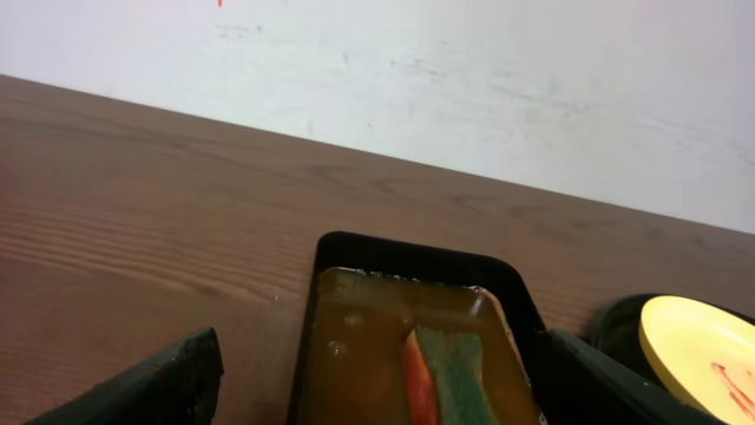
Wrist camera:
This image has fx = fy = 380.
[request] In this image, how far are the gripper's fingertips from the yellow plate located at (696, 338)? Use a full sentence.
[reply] The distance from the fingertips to the yellow plate is 17.2 inches.
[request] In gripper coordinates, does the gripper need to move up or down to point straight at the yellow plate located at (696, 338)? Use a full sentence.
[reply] For pointing at the yellow plate located at (696, 338), the required vertical shift in the gripper frame is down.
